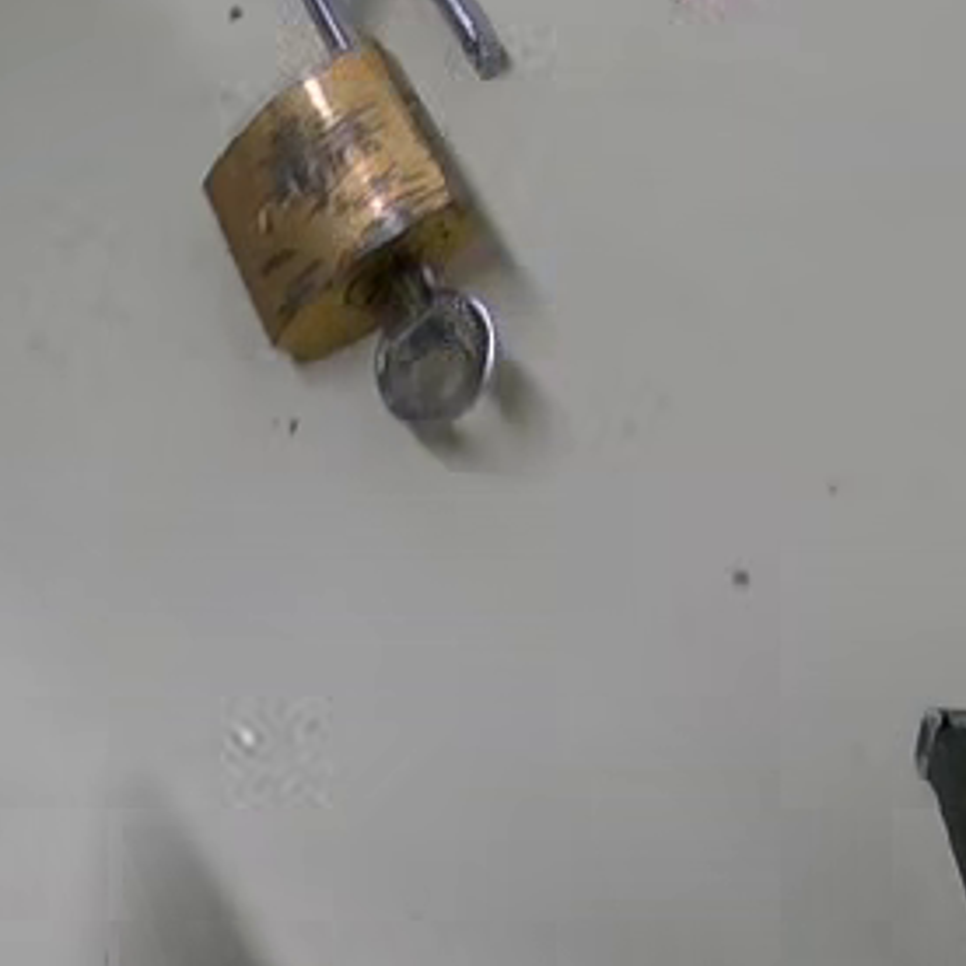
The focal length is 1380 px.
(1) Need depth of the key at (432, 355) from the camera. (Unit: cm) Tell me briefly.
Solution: The key at (432, 355) sits 13.6cm from the camera.
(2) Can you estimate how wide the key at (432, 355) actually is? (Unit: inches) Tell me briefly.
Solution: Measured across, the key at (432, 355) comes to 0.5in.
